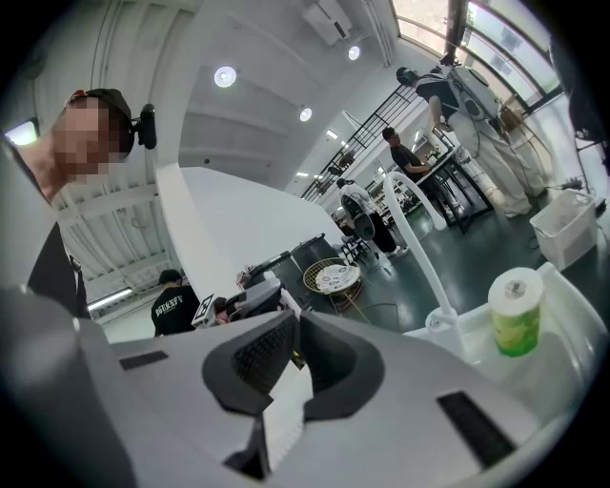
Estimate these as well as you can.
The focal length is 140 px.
[INFO] the surface at 332,168 depth: 19 ft
[INFO] depth of the surface at 246,240: 7 ft
[INFO] the surface at 203,196 distance to camera: 8 ft
[INFO] farther object (the surface at 245,165 | the surface at 411,235): The surface at 245,165
[INFO] distance the surface at 246,240 to the surface at 203,196: 4 ft
[INFO] the surface at 270,228 depth estimate: 9 ft
